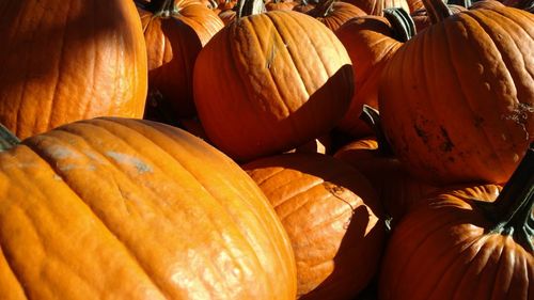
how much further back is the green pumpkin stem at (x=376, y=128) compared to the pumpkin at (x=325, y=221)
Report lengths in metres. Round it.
About 0.3 metres

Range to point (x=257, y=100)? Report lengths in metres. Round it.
About 1.3 metres

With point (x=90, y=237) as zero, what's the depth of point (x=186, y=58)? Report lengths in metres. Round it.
About 0.7 metres

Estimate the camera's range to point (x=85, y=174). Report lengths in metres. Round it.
About 0.9 metres

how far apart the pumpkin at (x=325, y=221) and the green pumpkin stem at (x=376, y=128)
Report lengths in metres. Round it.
About 0.3 metres

